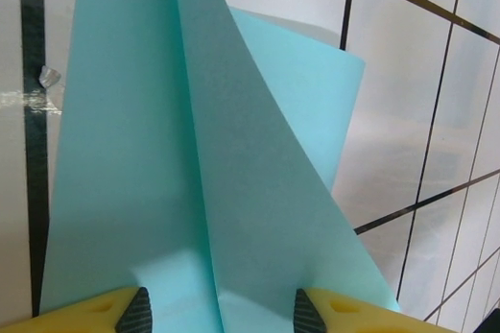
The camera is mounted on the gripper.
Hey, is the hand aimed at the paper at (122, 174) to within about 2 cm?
No.
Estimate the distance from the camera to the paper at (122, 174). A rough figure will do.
Around 8 cm.
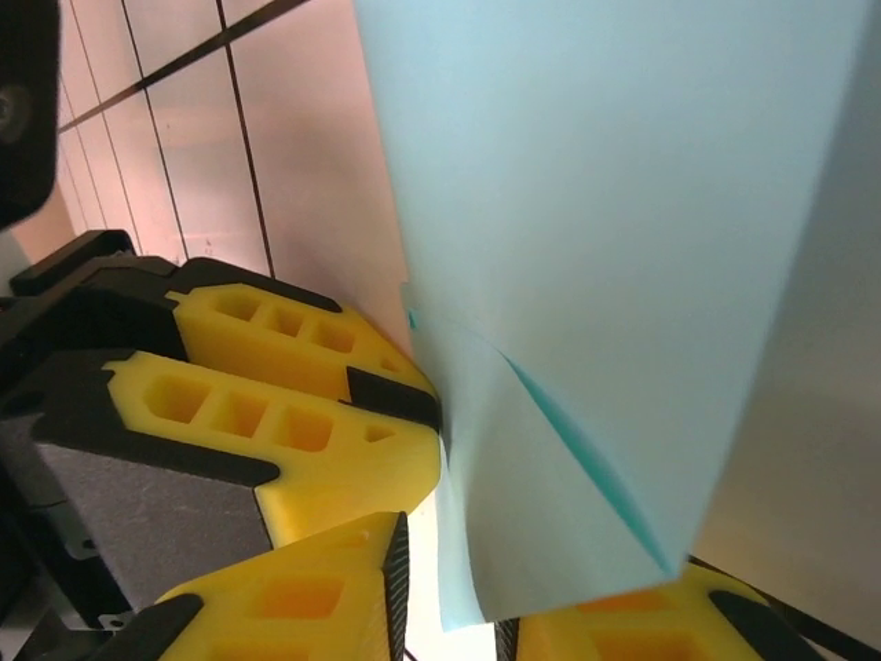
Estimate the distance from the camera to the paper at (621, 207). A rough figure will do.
Around 8 cm.
